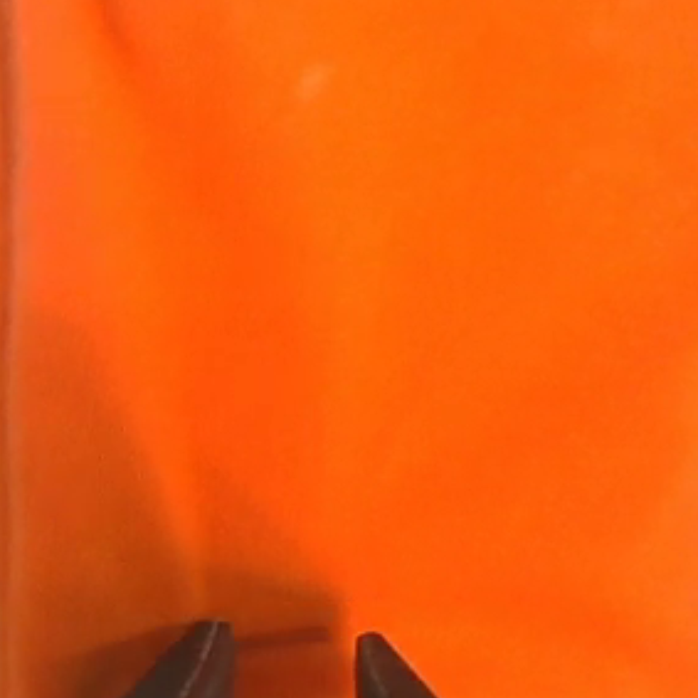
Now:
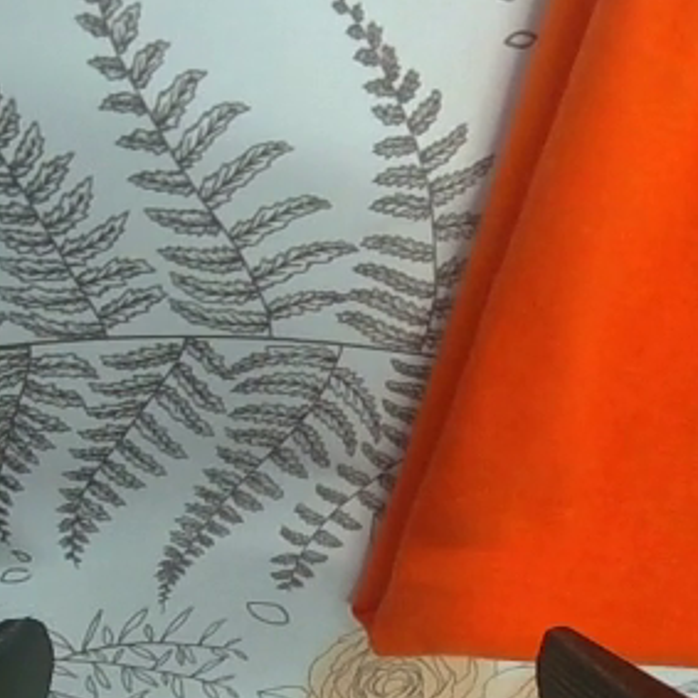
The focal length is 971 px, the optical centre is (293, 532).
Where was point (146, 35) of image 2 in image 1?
out of view
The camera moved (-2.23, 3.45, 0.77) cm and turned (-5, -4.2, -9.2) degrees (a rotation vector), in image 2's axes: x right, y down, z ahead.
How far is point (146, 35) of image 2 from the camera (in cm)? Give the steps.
Same point in image 1: out of view, so can't triangulate
Estimated depth ≈ 12.1 cm
